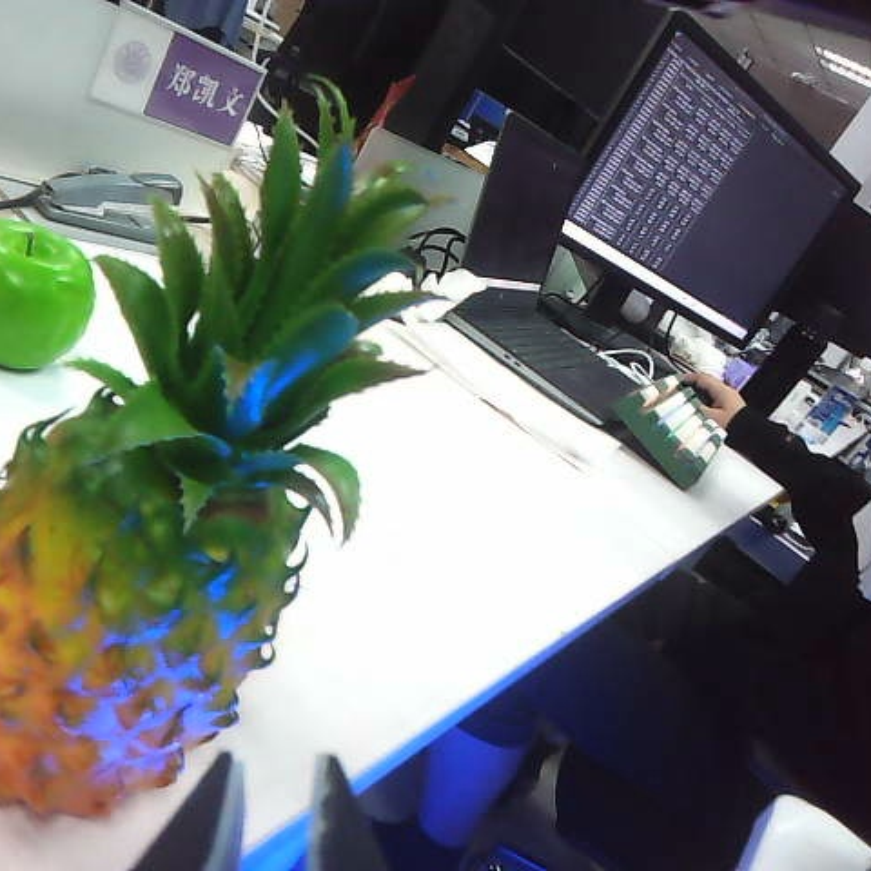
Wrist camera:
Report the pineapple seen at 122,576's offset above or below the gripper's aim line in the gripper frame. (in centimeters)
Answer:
Move the gripper 5.5 cm down.
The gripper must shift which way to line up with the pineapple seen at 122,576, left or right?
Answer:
I'm going with left.
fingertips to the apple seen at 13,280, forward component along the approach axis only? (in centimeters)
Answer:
34.5 cm more.
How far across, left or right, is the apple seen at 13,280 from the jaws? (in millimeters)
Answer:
It comes to 172 mm to the left.
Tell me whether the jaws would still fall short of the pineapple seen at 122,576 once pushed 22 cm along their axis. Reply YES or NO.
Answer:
NO
